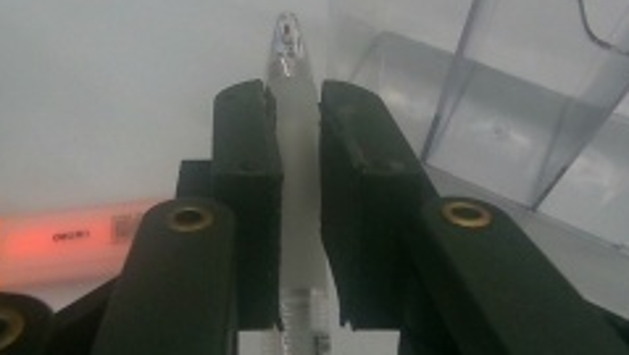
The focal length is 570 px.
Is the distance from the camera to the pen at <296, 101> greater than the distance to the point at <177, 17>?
no

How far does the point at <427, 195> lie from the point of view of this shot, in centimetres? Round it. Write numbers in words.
eight centimetres

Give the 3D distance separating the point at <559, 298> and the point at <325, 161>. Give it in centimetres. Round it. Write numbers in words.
four centimetres

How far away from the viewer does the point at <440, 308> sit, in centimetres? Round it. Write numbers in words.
seven centimetres

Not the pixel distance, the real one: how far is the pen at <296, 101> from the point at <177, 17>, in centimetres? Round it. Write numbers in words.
eighteen centimetres

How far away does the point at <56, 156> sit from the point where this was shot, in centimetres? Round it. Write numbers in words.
twenty-two centimetres

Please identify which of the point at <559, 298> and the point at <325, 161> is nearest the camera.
the point at <559, 298>

